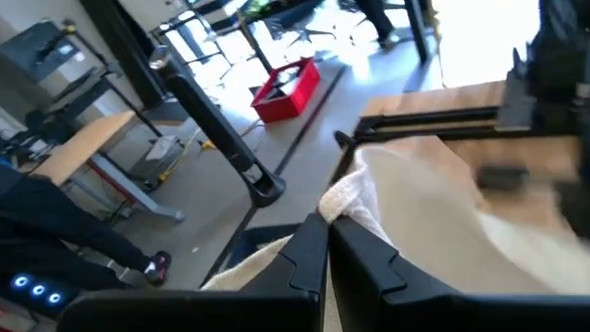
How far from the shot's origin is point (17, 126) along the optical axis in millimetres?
3179

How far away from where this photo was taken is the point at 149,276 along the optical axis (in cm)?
207.4

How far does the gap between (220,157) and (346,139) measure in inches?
90.21

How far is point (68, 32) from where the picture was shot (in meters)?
2.84

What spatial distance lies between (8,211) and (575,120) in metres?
2.19

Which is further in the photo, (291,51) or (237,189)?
(291,51)

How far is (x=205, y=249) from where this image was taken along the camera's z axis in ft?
6.87

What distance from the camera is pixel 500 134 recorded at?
0.61 meters

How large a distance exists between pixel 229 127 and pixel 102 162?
1207 millimetres

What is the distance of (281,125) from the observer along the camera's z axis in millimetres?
2820

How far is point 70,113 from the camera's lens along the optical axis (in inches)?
113.62

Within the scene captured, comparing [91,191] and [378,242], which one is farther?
[91,191]

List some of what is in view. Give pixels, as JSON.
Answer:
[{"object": "towel", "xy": [354, 194]}]

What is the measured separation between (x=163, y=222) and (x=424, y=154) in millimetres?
2381

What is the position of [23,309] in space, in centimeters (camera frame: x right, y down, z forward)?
(-199.1, 105.1, 230.9)

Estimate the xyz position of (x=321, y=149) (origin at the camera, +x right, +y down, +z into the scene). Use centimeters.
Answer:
(18.1, -11.4, 228.0)

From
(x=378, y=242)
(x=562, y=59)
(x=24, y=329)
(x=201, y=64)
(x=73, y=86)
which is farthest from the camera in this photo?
(x=201, y=64)

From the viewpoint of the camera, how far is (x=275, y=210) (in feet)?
6.65
